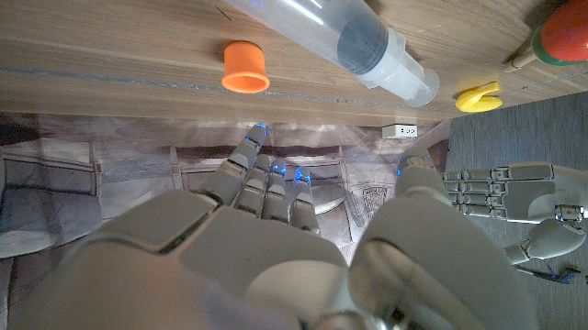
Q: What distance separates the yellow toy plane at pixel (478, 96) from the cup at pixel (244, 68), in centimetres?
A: 52.1 cm.
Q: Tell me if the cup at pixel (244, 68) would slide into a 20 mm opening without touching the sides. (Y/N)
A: N.
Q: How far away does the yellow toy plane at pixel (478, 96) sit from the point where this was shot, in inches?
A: 18.1 in.
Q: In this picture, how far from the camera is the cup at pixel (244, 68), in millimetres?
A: 233 mm.
